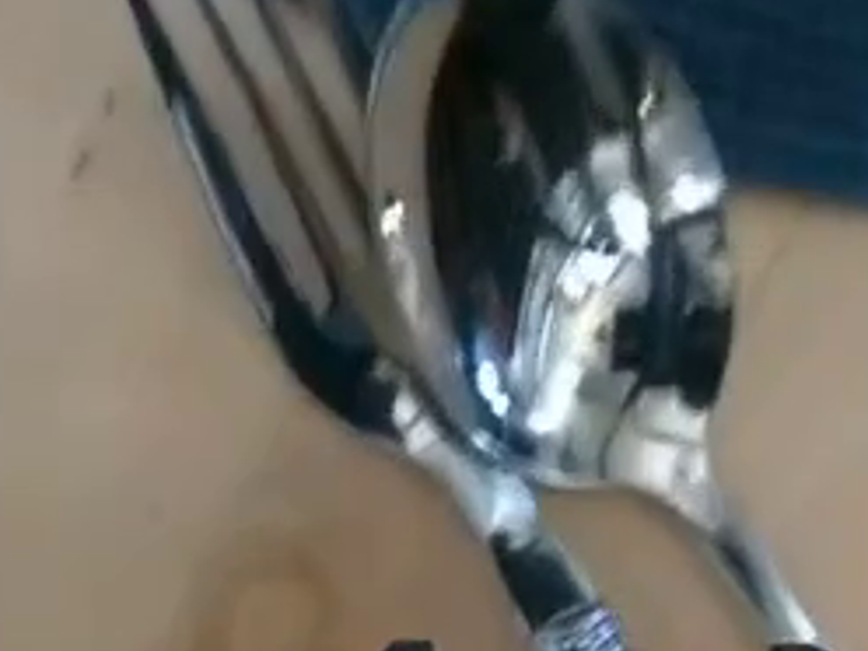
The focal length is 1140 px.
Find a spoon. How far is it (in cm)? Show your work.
Position in the image: (540, 148)
Edge pixels: (405, 341), (734, 275)
Span in the image = sqrt((734 - 405)^2 + (341 - 275)^2) = 336 px
Physical span: about 4.0 cm
Depth = focal length * physical span / span in the image = 1140 * 4.0 / 336 = 13.6 cm
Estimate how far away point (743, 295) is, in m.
0.150
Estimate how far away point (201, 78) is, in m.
0.135
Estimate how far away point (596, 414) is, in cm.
13.7
